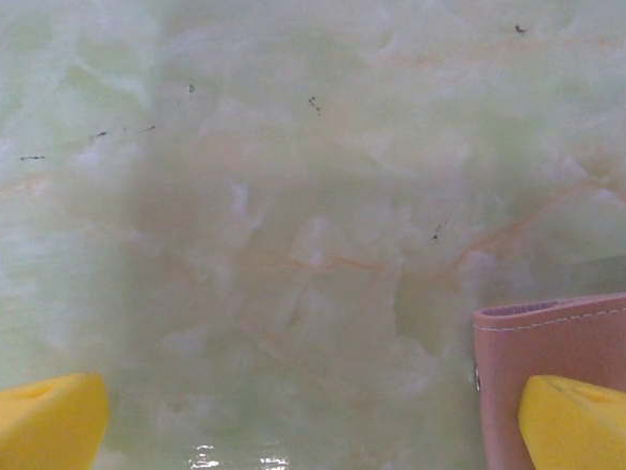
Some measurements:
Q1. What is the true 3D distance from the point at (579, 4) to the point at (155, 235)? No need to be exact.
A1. About 0.12 metres apart.

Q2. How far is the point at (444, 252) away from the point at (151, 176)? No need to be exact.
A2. Just about 0.07 metres.

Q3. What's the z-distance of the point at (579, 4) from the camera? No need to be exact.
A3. It's 0.10 metres away.

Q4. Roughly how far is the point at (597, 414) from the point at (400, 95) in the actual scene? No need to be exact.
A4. It comes to 0.08 metres.

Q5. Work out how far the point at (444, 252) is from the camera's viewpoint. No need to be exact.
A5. The depth is 0.10 metres.

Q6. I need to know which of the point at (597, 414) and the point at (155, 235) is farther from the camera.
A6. Looks like the point at (155, 235).

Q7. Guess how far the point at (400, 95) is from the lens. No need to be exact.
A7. It's about 0.10 metres away.

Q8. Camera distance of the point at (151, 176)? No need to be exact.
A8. Somewhere near 0.10 metres.

